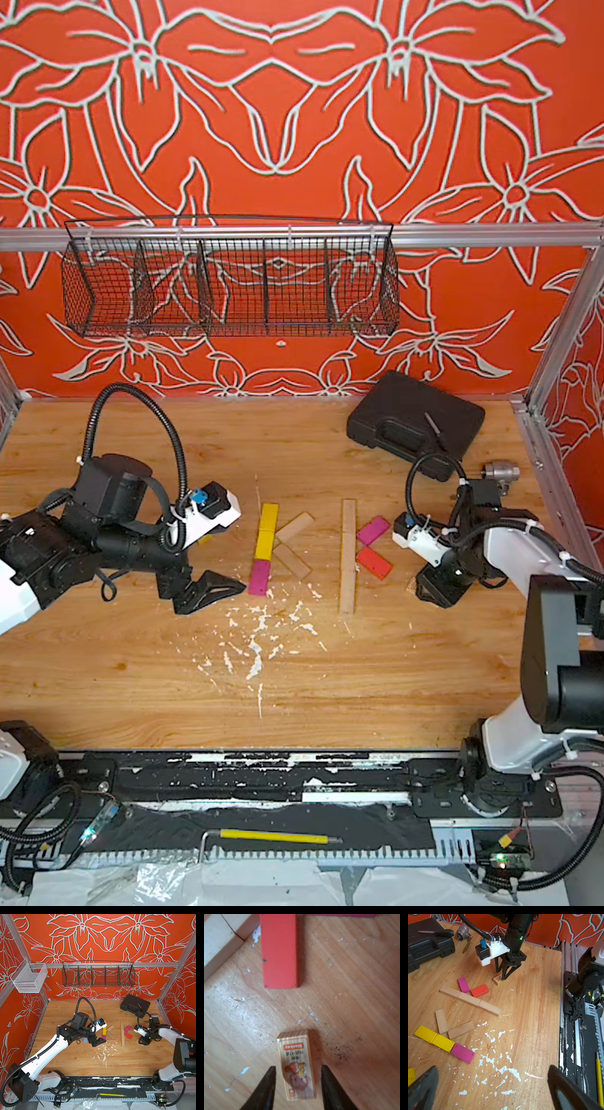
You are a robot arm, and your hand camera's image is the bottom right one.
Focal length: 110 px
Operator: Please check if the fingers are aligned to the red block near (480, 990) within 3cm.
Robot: No.
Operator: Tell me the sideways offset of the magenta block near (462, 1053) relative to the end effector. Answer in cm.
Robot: Left: 8.2cm.
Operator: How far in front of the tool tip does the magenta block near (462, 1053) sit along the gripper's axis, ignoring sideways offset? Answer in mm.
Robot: About 152mm.
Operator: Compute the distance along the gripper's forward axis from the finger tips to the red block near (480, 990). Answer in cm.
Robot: About 31.7cm.
